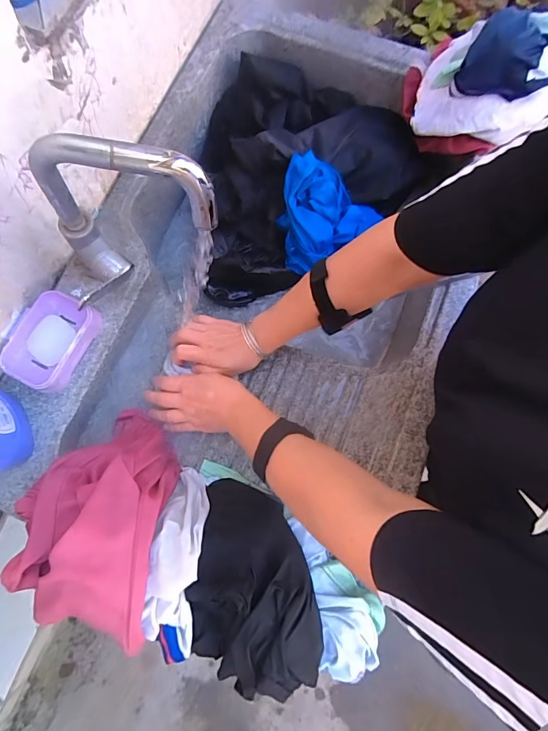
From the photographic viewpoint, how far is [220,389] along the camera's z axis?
499 mm

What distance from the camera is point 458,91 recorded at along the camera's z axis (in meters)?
0.571

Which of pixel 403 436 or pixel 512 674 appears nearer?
pixel 512 674

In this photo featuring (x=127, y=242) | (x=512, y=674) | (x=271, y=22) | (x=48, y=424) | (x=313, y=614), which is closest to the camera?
(x=512, y=674)

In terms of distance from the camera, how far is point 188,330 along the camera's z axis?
0.552 metres

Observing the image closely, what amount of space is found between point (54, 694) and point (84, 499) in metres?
1.096

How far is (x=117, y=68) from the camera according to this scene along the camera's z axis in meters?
0.485

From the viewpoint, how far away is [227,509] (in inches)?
18.37

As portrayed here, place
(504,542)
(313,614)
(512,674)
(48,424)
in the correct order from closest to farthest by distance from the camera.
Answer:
1. (512,674)
2. (504,542)
3. (313,614)
4. (48,424)

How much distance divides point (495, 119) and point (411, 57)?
0.193 m

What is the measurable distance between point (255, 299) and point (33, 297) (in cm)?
36.1

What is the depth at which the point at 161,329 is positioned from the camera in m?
0.603

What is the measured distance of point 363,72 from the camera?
0.665 meters

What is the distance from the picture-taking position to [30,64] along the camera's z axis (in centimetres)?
36.5

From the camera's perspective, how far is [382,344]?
0.731 m

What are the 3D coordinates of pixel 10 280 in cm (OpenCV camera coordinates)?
(-32.4, -10.4, 45.5)

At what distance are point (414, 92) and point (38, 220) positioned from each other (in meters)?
0.606

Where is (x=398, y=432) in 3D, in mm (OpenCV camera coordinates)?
(155, 83, 525)

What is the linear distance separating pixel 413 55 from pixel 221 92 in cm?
33.3

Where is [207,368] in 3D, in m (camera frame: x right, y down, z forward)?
(-0.095, 0.002, 0.540)

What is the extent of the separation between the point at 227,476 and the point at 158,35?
64.1cm

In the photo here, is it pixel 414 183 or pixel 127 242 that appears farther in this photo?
pixel 414 183

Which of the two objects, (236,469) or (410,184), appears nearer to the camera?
(236,469)
